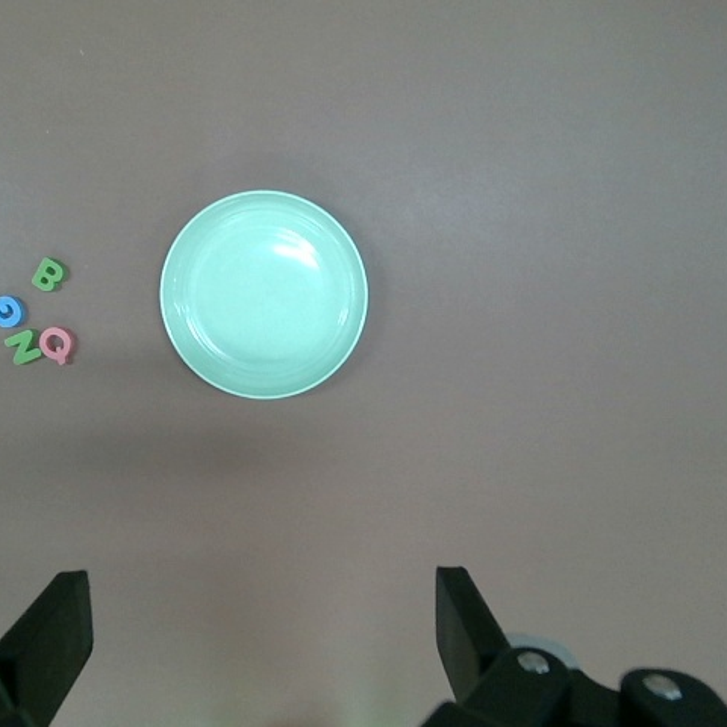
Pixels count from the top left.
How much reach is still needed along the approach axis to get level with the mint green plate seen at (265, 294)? 42.9 centimetres or so.
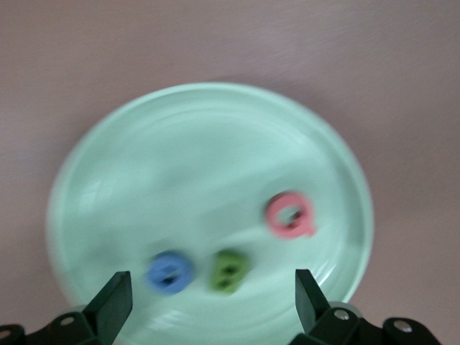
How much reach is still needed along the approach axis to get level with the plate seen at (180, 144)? 2.3 centimetres or so.
